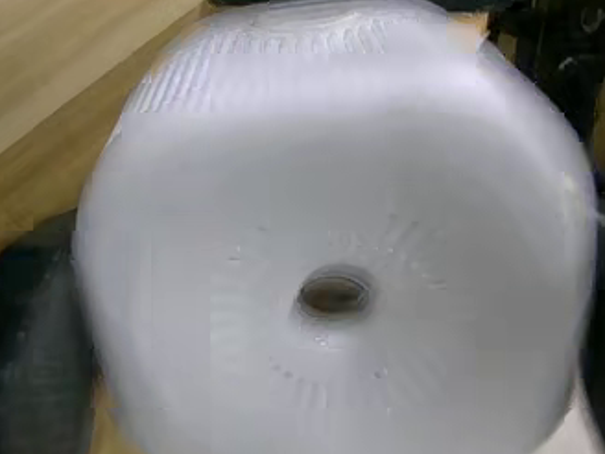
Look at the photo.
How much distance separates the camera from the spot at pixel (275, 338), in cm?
8.7 cm, roughly.
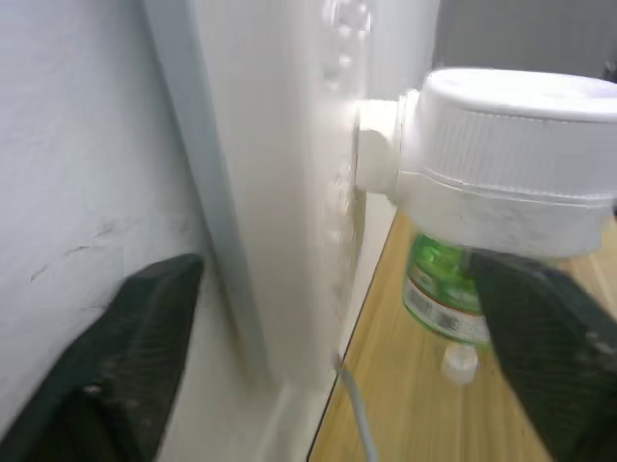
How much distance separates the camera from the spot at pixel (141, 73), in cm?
7.2 cm, roughly.
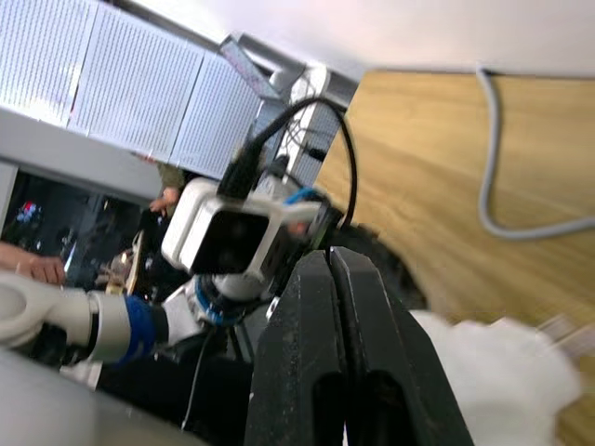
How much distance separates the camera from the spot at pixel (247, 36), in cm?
98.6 cm, roughly.
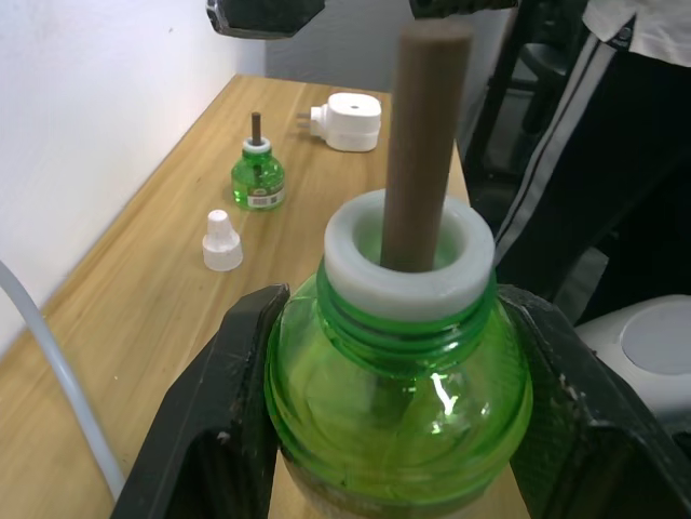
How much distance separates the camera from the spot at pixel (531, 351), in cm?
6.9 cm, roughly.
